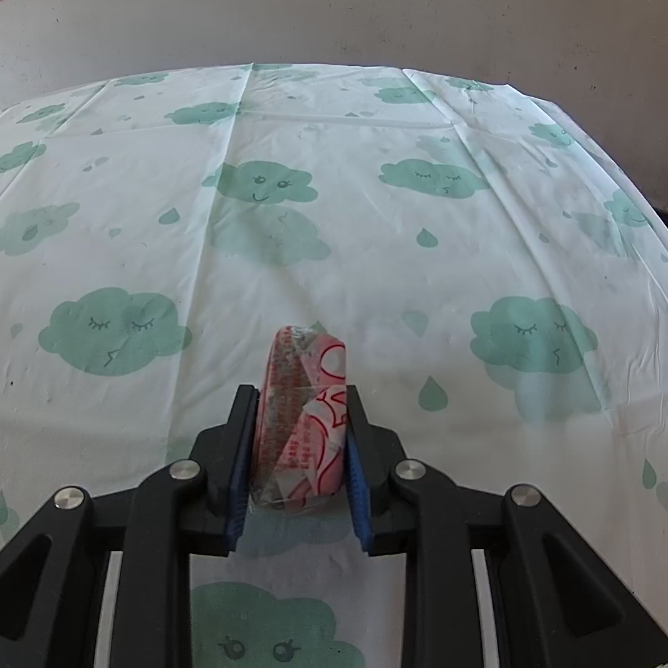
Prompt: how wide the pink snack packet is in cm? Number only.
Response: 2.3

Prompt: the depth at the pink snack packet in cm? Number only.
Response: 9.0

